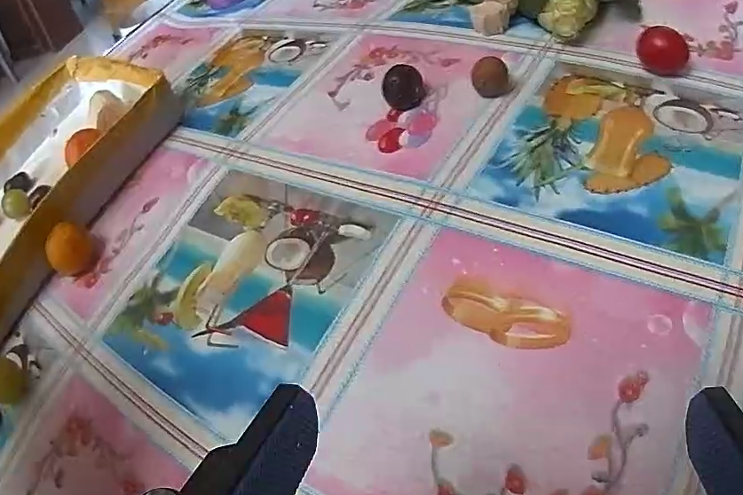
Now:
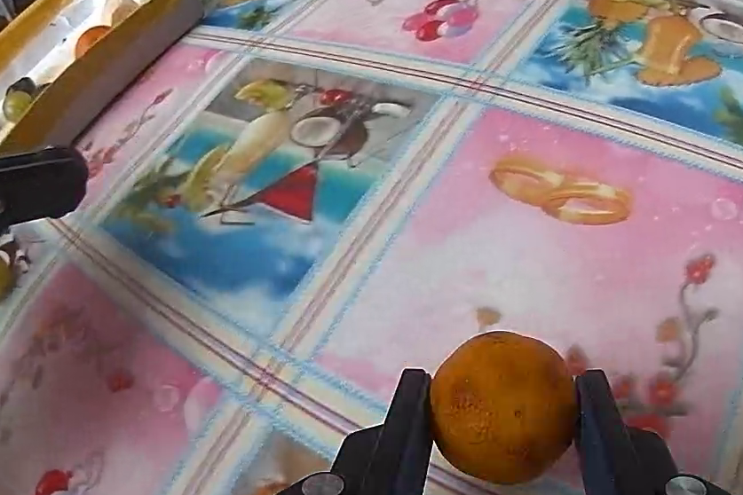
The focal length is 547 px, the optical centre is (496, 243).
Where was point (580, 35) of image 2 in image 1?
[533, 139]
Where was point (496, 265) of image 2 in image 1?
[447, 391]
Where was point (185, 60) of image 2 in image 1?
[168, 166]
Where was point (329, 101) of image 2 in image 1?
[299, 221]
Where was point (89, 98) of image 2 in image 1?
[83, 204]
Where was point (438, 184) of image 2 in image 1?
[397, 310]
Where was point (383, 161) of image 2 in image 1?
[348, 286]
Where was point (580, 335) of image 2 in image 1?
[519, 455]
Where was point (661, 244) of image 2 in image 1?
[598, 365]
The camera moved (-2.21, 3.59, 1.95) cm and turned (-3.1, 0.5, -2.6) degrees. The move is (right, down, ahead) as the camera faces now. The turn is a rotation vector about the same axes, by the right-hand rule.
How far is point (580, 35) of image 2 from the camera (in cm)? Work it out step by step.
Same point in image 1: (533, 139)
Lens distortion: too large to triangulate
Depth by eye: about 25.8 cm
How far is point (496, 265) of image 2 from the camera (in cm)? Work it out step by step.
Same point in image 1: (447, 391)
Lens distortion: small
Without the rotation = (447, 391) rotated by (3.1, -0.5, 2.6) degrees = (437, 357)
Shift in y = 357 - 265 = 92 px
Pixels from centre = 357 - 243 = 114 px
Depth = (focal length * move down - pixels from centre * move ahead) / shift = (547 * 3.59 - 114 * 1.95) / 92 = (1963.73 - 222.3) / 92 = 1741.43 / 92 = 18.9 cm
